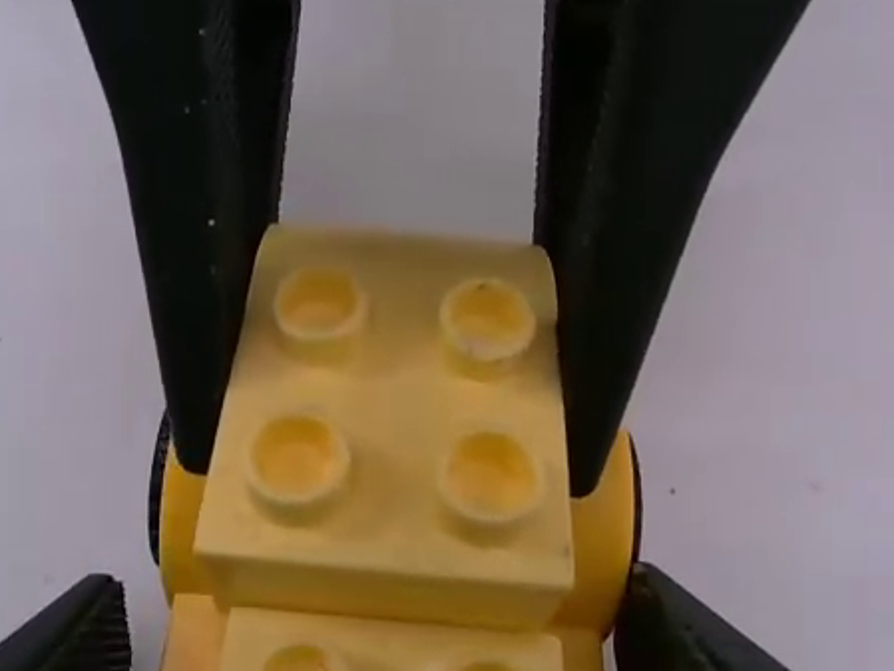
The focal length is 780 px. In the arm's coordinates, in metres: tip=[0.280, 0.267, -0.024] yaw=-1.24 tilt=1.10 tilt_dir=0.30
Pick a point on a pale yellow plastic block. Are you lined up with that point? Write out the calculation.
Pale yellow plastic block: at (387, 474)
Where the gripper would land, going straight down: (366, 615)
Error right in the picture ≈ 0.000 m
Error up in the picture ≈ 0.002 m
Picture right, in the arm's axes = (cos(yaw), sin(yaw)) = (cos(-1.24), sin(-1.24)) = (0.325, -0.946)
Picture up, in the arm's axes = (-sin(yaw), cos(yaw)) = (0.946, 0.325)
Move = error right × picture right + error up × picture up = 0.000 × (0.325, -0.946) + 0.002 × (0.946, 0.325) = (0.002, 0.001) m
Goal = tip + move = (0.280, 0.267) + (0.002, 0.001) = (0.282, 0.268) m
Length of the move = √(0.002² + 0.001²) = 0.002 m
Lined up (within 0.02 m)? 0.002 < 0.02, so yes
